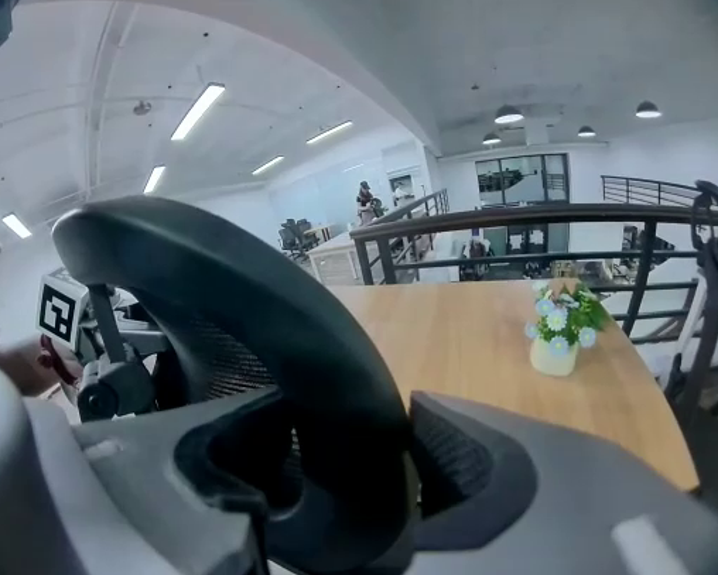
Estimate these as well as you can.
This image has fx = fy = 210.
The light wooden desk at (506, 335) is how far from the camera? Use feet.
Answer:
~1.8 ft
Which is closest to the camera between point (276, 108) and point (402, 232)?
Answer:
Point (402, 232)
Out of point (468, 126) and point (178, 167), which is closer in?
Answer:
Point (178, 167)
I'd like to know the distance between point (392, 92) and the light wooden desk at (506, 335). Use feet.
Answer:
~7.8 ft
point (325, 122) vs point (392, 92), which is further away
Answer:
Point (325, 122)
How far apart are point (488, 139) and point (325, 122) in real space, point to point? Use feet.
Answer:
~15.3 ft
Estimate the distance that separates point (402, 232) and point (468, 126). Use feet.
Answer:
~22.3 ft
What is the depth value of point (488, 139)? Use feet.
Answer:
~16.4 ft
